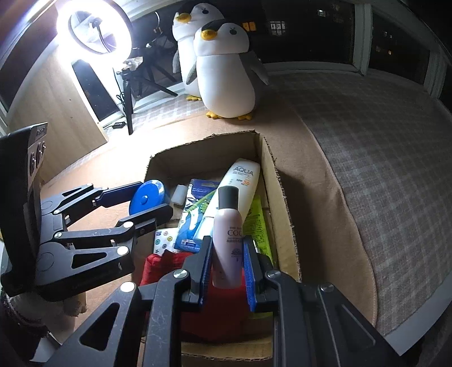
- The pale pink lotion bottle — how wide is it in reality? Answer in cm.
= 2.0
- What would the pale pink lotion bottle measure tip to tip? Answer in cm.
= 7.1
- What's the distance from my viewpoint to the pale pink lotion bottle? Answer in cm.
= 10.8
